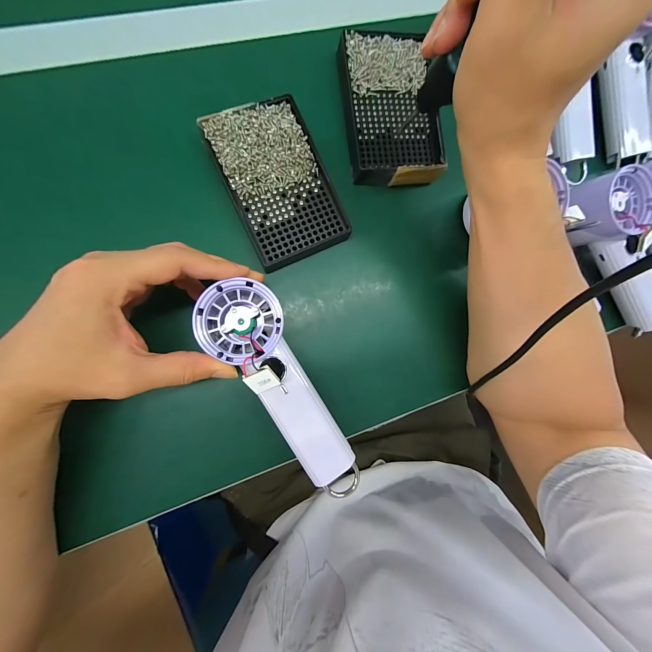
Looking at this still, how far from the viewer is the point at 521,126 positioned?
0.153 metres

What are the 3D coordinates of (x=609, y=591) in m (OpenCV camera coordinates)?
(0.163, 0.153, 0.160)

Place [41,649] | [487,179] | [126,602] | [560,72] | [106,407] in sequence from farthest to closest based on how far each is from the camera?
[126,602], [41,649], [106,407], [487,179], [560,72]

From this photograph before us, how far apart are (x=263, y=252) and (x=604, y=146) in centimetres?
41.2

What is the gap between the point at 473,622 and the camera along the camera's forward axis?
0.192 m

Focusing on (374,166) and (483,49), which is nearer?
(483,49)

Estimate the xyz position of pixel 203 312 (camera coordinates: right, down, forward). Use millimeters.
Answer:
(-89, -10, 201)

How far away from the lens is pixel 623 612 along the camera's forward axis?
0.495ft

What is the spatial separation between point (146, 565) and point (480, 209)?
1.695ft

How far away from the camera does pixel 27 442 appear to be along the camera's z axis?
0.172 meters

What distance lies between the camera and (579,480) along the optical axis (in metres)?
0.200

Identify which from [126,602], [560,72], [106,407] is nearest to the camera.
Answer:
[560,72]

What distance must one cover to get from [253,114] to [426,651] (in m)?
0.431

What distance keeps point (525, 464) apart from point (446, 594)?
4.92 inches

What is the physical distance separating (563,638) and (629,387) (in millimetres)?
1311

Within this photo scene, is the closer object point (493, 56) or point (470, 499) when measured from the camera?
point (493, 56)

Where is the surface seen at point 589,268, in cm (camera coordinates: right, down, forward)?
(29.3, -6.4, 31.0)

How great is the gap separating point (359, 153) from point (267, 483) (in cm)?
42.1

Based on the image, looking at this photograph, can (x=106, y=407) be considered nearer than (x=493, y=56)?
No

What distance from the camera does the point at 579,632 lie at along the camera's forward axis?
0.157 metres

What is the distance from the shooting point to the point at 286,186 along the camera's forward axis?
0.831ft

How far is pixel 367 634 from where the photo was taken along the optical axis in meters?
0.212

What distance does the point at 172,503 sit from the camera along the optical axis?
243 mm
